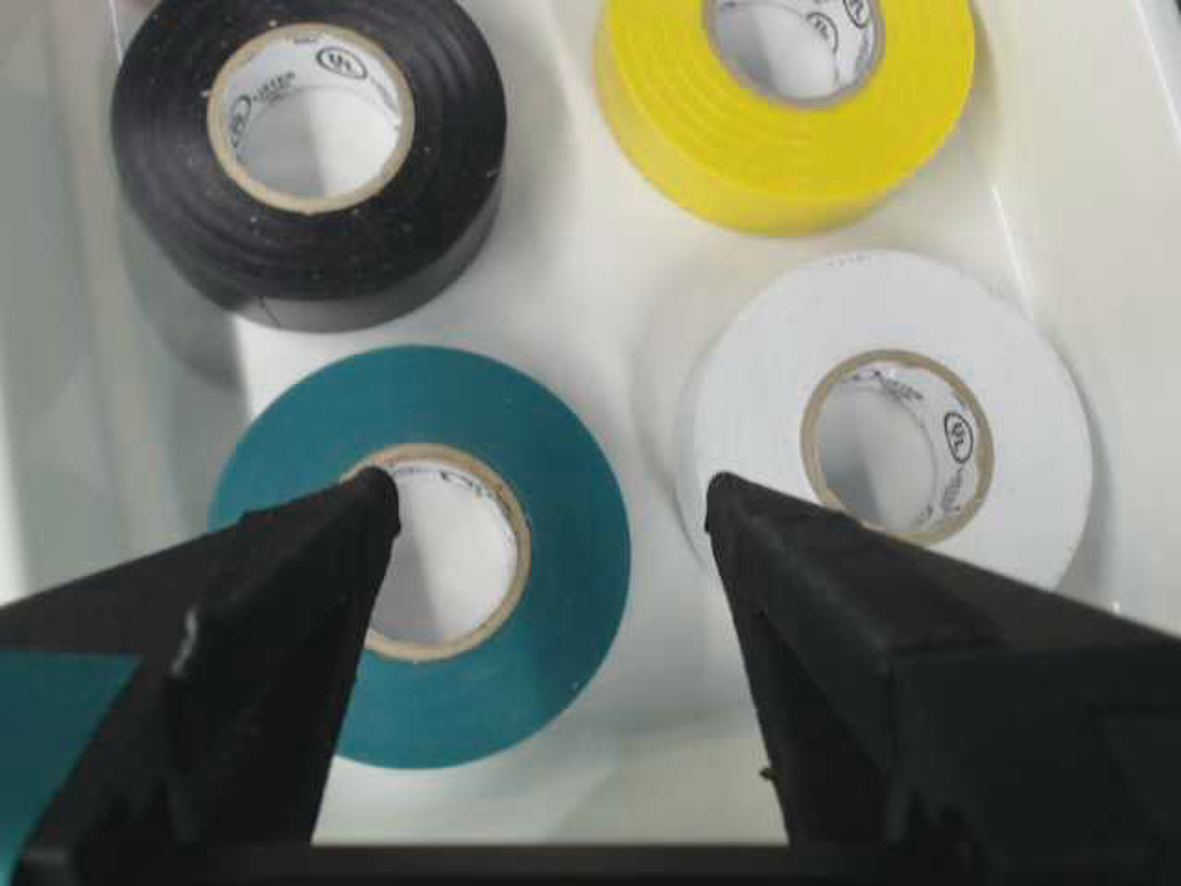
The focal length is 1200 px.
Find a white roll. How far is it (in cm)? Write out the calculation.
Pixel: (879, 392)
Endpoints: (683, 399), (1086, 428)
Size in the image = sqrt((1086 - 683)^2 + (428 - 399)^2) = 404 px
True size: about 7.6 cm
Depth = focal length * true size / size in the image = 1200 * 7.6 / 404 = 22.6 cm
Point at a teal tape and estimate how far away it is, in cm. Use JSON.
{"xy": [453, 711], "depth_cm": 19.5}
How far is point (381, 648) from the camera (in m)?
0.195
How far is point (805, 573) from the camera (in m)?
0.116
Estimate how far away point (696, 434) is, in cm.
21.4
